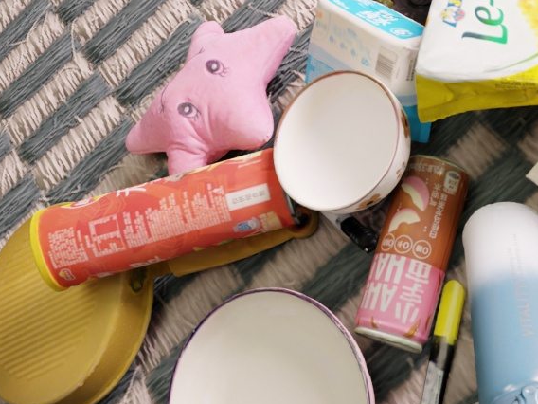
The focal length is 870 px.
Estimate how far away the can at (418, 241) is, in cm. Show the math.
Edge pixels: (438, 158), (388, 345)
Real size across the line of sight ≈ 15.2 cm
Apparent size = sqrt((438 - 388)^2 + (345 - 158)^2) = 194 px
Depth = focal length * real size / apparent size = 870 * 15.2 / 194 = 68.2 cm
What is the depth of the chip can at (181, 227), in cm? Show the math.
Edge pixels: (34, 253), (280, 184)
Real size across the line of sight ≈ 21.5 cm
Apparent size = sqrt((280 - 34)^2 + (253 - 184)^2) = 255 px
Depth = focal length * real size / apparent size = 870 * 21.5 / 255 = 73.4 cm
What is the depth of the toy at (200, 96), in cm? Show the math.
Edge pixels: (279, 17), (174, 175)
Real size across the line of sight ≈ 17.7 cm
Apparent size = sqrt((279 - 174)^2 + (175 - 17)^2) = 190 px
Depth = focal length * real size / apparent size = 870 * 17.7 / 190 = 81.0 cm
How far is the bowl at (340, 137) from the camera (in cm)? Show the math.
Edge pixels: (335, 71), (335, 220)
Real size across the line of sight ≈ 11.8 cm
Apparent size = 220 - 71 = 149 px
Depth = focal length * real size / apparent size = 870 * 11.8 / 149 = 68.9 cm
